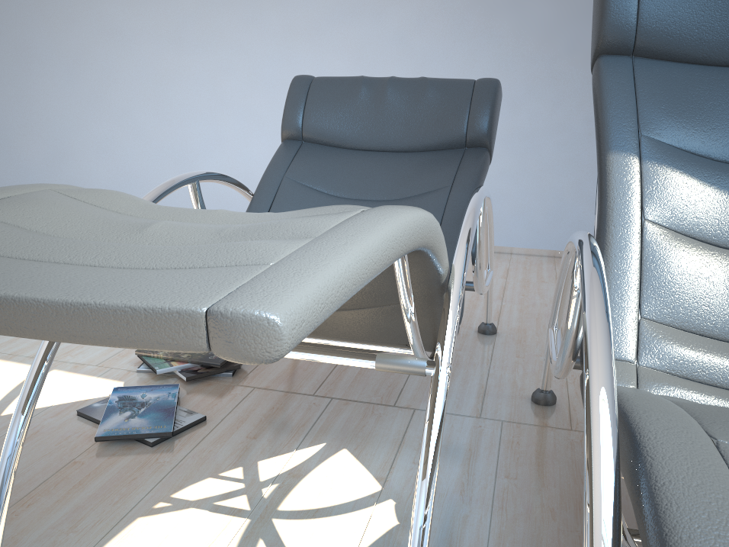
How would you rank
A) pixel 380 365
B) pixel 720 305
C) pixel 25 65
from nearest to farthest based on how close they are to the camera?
pixel 380 365
pixel 720 305
pixel 25 65

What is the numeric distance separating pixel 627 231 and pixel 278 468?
96 centimetres

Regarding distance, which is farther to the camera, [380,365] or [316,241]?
[380,365]

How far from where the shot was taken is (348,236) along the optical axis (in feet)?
2.54

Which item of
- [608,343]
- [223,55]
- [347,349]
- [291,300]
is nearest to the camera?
[291,300]

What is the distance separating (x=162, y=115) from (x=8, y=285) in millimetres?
4071

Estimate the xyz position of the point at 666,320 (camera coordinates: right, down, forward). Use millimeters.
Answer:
(563, 88, 1264)

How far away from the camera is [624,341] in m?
1.23

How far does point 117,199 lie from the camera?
1115 mm

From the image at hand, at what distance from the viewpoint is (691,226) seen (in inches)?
52.5

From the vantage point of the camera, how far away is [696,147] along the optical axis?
4.62 ft

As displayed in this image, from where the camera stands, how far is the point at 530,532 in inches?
55.7

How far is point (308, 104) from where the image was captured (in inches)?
91.8

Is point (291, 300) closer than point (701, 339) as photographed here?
Yes

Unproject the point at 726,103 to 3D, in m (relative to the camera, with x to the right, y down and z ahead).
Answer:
(0.77, -0.36, 1.45)

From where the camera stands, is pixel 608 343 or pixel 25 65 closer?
pixel 608 343

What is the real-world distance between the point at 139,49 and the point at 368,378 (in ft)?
10.5

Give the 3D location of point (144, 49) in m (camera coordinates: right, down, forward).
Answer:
(-1.43, -1.45, 4.38)

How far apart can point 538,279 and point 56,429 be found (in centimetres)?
246

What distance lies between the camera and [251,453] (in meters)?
1.69

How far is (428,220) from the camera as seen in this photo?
104cm

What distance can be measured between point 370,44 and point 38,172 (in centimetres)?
256

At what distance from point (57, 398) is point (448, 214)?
1256 mm
